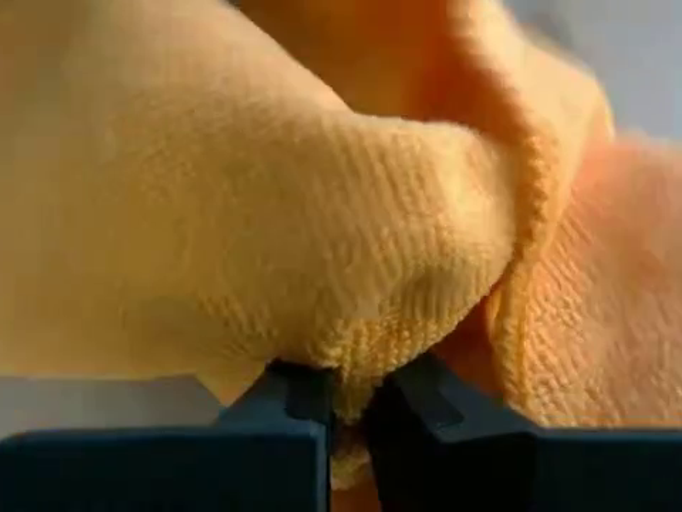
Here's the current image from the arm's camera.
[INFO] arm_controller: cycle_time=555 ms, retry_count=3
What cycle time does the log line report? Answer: The log line reports a cycle time of 555 ms.
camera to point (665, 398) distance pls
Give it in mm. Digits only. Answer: 97
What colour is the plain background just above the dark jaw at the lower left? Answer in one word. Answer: Grey
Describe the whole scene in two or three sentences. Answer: A soft, textured yellow-orange cloth fills most of the close-up view, with folds and a stitched-looking edge. Two dark gripper jaws at the bottom are pinching part of it. A plain grey background shows in small areas around it.
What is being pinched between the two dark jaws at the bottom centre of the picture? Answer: It is a folded yellow-orange cloth.
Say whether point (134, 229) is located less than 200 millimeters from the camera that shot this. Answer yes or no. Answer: Yes.
